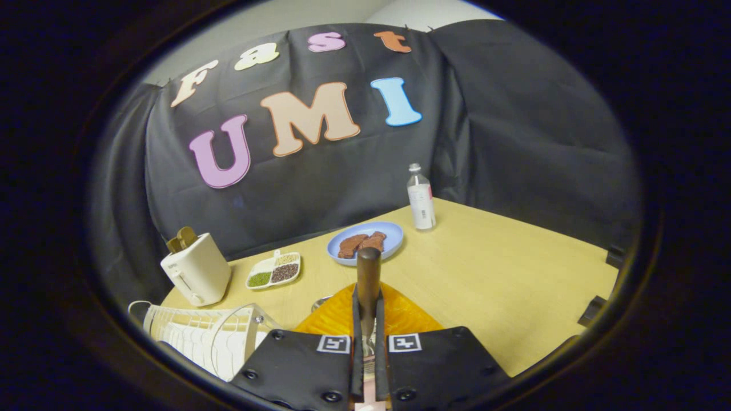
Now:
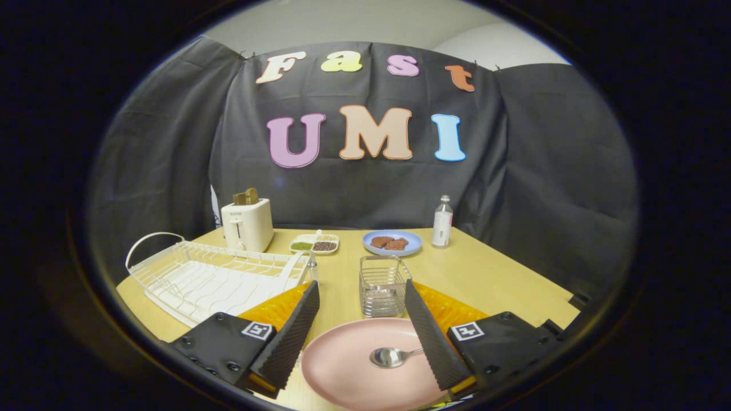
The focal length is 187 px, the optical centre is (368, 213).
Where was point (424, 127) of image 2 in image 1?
[365, 97]
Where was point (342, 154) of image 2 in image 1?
[278, 151]
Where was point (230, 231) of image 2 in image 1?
[180, 285]
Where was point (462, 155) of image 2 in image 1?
[418, 115]
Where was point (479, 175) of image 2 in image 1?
[443, 133]
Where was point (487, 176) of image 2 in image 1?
[452, 132]
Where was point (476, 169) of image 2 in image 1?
[437, 127]
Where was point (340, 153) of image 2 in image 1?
[274, 151]
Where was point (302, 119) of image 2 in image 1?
[223, 127]
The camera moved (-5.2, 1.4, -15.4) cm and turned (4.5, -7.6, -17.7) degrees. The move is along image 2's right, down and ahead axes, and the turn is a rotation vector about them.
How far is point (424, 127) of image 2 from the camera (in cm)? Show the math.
Same point in image 1: (365, 97)
Lens distortion: too large to triangulate
Depth ≈ 83.8 cm
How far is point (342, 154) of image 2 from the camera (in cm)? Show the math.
Same point in image 1: (278, 151)
Lens distortion: too large to triangulate
Depth ≈ 83.9 cm
